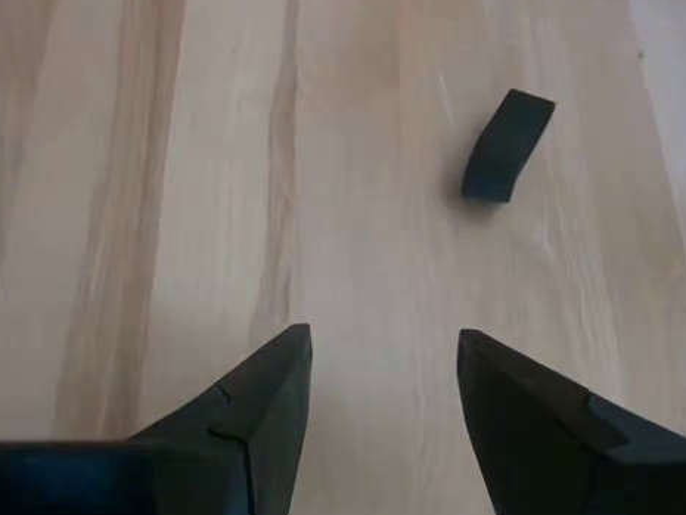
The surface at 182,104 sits 184 millimetres from the camera.
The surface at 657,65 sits 260 millimetres from the camera.
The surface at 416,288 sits 186 millimetres from the camera.
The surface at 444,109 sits 215 millimetres from the camera.
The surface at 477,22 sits 236 millimetres from the camera.
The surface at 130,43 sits 186 millimetres from the camera.
